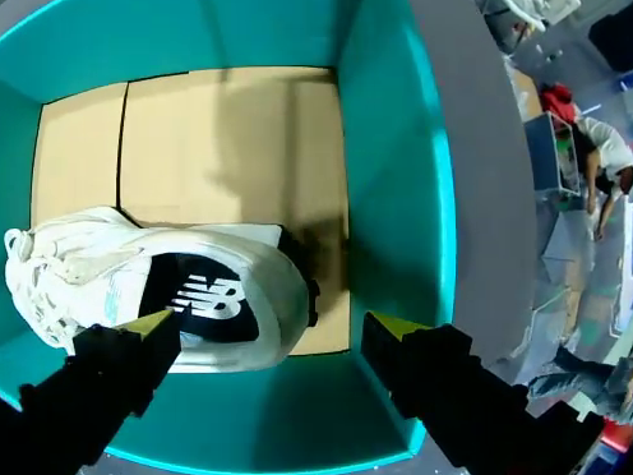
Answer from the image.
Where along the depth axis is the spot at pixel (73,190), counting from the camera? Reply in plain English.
The spot at pixel (73,190) sits about 188 mm away.
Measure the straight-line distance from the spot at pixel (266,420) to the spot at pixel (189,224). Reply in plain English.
Around 168 mm.
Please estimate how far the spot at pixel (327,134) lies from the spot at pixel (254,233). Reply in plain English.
~109 mm
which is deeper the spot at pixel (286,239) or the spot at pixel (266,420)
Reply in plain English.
The spot at pixel (286,239) is further.
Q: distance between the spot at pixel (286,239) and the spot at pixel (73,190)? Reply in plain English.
Just about 227 mm.
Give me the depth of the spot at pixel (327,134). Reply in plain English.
That's 230 mm.
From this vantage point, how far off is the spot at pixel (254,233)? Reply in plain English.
Close to 206 mm.
